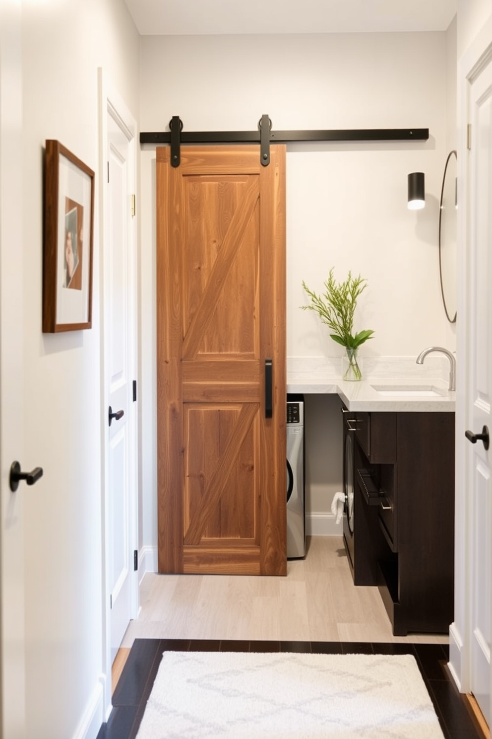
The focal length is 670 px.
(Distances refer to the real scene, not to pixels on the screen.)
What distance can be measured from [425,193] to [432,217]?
0.45 feet

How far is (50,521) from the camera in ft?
5.71

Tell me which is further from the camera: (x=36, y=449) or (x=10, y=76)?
(x=36, y=449)

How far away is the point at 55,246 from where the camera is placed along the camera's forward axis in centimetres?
171

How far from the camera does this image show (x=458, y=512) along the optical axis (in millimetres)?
2432

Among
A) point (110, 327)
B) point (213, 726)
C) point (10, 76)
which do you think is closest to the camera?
point (10, 76)

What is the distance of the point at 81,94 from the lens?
2084 millimetres

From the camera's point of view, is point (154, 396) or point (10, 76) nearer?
point (10, 76)

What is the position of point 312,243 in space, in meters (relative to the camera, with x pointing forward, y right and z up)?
(3.67, 0.36, 0.69)

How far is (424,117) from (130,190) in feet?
5.42

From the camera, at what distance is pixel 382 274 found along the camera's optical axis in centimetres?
365

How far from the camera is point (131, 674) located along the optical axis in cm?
249

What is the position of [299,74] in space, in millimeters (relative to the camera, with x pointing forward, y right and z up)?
(3559, 286, 1569)

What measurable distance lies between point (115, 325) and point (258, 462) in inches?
44.3

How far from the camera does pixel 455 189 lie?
3.32 metres

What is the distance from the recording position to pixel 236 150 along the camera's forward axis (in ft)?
11.1

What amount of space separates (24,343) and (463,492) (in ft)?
5.20

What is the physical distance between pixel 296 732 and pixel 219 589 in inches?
46.8

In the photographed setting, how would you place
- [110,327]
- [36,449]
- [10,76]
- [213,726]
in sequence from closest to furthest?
[10,76] → [36,449] → [213,726] → [110,327]

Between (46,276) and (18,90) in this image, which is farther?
(46,276)

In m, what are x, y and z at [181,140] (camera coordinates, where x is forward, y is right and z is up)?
(3.50, -0.34, 1.20)

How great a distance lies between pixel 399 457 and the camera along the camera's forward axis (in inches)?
110

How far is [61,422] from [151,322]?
1767 mm
